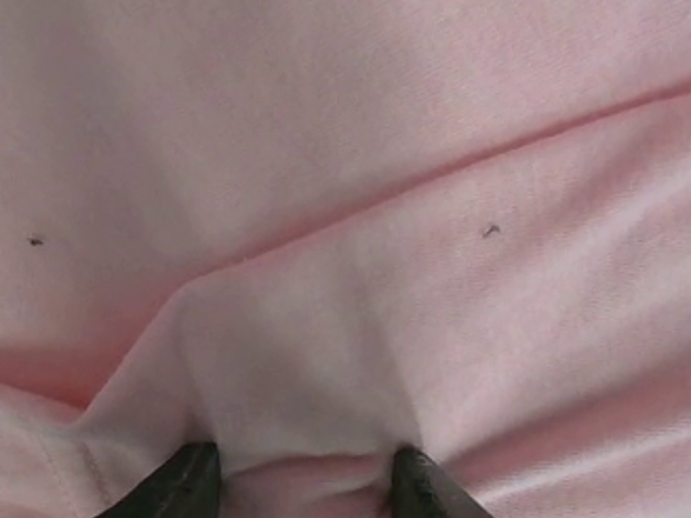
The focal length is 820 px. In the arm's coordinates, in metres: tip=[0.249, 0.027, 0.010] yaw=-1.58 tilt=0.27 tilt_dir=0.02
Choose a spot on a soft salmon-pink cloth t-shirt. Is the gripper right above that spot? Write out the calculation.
Soft salmon-pink cloth t-shirt: at (550, 169)
Going straight down, the gripper lands at: (302, 472)
Offset right in the picture ~ 0.034 m
Offset up in the picture ~ 0.058 m
Picture right, in the arm's axes = (cos(yaw), sin(yaw)) = (cos(-1.58), sin(-1.58)) = (-0.009, -1.000)
Picture up, in the arm's axes = (-sin(yaw), cos(yaw)) = (1.000, -0.009)
Move = offset right * picture right + offset up * picture up = 0.034 * (-0.009, -1.000) + 0.058 * (1.000, -0.009) = (0.058, -0.035) m
Target = tip + move = (0.249, 0.027) + (0.058, -0.035) = (0.307, -0.008) m
Length of the move = sqrt(0.058**2 + (-0.035)**2) = 0.068 m
Lined up (within 0.02 m)? 0.068 >= 0.02, so no
